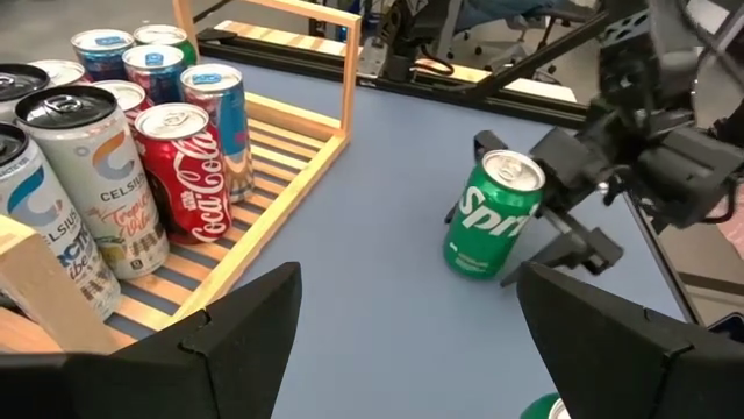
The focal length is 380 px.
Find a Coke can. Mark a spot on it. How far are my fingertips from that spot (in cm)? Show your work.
Where the fingertips would meet: pixel (410, 278), depth: about 11.0 cm
Coke can: pixel (181, 153), depth: about 29.6 cm
Forward = object depth - fingertip depth = 29.6 - 11.0 = 18.6 cm
Right of the fingertips: about -16.3 cm
Down from the fingertips: about -6.6 cm
Distance = sqrt(forward^2 + right^2 + down^2) = sqrt(18.6^2 + (-16.3)^2 + (-6.6)^2) = 25.6 cm
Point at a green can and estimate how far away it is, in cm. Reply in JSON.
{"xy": [502, 197], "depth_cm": 32.4}
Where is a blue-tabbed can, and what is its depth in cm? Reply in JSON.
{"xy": [154, 62], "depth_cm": 34.3}
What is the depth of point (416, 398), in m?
0.295
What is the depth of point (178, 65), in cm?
35.0
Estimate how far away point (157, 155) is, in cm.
29.3
